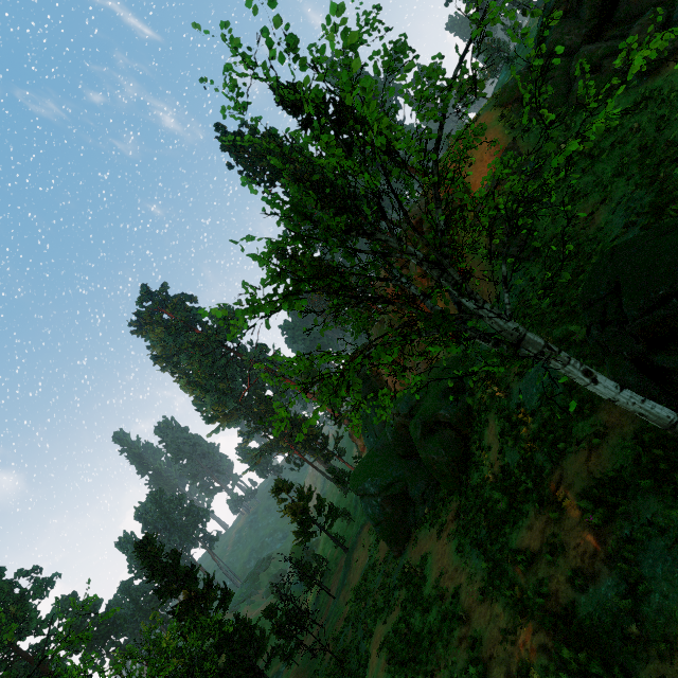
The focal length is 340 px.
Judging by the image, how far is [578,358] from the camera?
1072 centimetres

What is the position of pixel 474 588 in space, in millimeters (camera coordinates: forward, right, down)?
(11930, 4753, 8780)

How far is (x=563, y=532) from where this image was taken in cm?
890

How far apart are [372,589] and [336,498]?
5066cm

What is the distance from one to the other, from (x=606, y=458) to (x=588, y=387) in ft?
12.5

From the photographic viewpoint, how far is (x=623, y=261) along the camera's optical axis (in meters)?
7.73

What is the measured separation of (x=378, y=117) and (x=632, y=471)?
882 centimetres

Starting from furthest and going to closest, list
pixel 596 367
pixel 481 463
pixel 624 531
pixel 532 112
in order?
pixel 532 112 → pixel 481 463 → pixel 596 367 → pixel 624 531

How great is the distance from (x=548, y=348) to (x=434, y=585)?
1426 cm

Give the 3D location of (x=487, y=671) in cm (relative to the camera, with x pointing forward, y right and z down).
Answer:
(917, 403, 899)

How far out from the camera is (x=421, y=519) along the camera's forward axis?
69.3ft

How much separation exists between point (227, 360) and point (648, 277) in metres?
73.9

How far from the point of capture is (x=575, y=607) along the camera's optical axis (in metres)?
7.45

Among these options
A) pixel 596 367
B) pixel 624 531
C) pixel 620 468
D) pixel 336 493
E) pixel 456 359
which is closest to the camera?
pixel 624 531

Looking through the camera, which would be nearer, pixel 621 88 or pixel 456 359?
pixel 621 88

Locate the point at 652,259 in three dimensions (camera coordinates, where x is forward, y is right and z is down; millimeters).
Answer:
(6938, 6406, -1637)

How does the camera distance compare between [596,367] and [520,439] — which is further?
[520,439]

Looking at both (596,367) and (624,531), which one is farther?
(596,367)

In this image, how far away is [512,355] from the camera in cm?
510

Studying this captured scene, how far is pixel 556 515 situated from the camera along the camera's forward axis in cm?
917

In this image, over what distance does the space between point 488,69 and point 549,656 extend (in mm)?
92764

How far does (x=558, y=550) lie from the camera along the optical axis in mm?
8656

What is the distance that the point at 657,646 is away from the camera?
5.61m
